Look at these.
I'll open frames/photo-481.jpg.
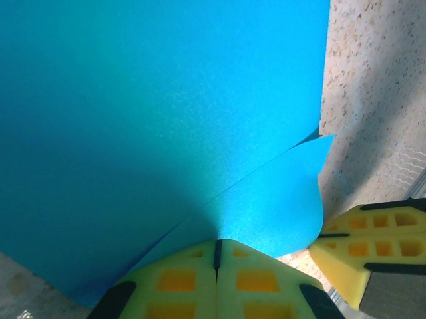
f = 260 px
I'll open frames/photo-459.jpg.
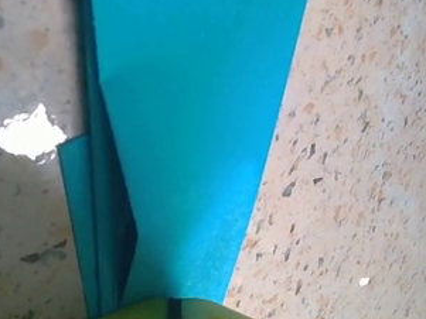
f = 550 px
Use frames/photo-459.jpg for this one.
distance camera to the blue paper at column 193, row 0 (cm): 7
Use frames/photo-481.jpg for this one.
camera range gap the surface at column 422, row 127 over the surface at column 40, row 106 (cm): 22
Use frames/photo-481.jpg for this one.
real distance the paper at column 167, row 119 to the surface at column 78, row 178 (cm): 2
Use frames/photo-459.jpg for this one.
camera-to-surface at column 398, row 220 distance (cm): 19
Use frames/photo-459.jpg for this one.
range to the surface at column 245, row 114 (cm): 9
